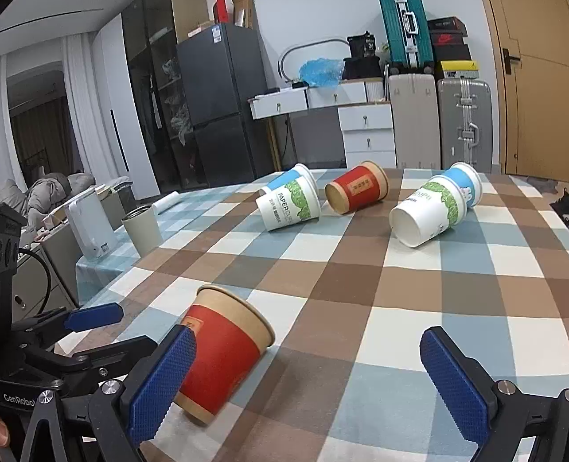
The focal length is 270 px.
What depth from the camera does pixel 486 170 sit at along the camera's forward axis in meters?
1.358

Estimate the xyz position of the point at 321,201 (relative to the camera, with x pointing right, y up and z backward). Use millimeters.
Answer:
(67, 55, -495)

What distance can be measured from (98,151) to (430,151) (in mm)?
3446

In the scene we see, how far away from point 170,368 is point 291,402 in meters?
0.117

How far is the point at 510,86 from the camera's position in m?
1.337

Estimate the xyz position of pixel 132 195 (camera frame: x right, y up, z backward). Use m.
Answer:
(-1.030, 0.259, -1.622)

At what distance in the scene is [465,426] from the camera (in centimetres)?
5.4

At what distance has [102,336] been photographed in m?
0.273

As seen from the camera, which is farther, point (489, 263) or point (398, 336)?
point (489, 263)

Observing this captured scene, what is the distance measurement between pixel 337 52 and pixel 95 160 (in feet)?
9.441

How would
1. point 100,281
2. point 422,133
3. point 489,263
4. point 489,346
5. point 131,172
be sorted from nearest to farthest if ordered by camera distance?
1. point 489,346
2. point 489,263
3. point 100,281
4. point 422,133
5. point 131,172

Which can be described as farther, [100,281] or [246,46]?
[246,46]

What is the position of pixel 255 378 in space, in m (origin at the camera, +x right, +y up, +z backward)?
(-0.025, -0.116, -0.192)

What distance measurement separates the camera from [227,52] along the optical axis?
171.7cm

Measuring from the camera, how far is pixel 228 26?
166.3 centimetres

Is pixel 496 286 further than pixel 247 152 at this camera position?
No

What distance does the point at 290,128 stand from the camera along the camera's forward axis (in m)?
2.279

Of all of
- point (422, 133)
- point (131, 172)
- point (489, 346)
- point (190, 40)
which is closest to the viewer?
point (489, 346)

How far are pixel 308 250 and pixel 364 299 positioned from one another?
0.398ft

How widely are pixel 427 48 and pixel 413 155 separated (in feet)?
2.479

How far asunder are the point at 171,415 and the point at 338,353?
149 millimetres

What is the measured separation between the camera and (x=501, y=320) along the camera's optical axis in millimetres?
173

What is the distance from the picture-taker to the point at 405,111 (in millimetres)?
1463
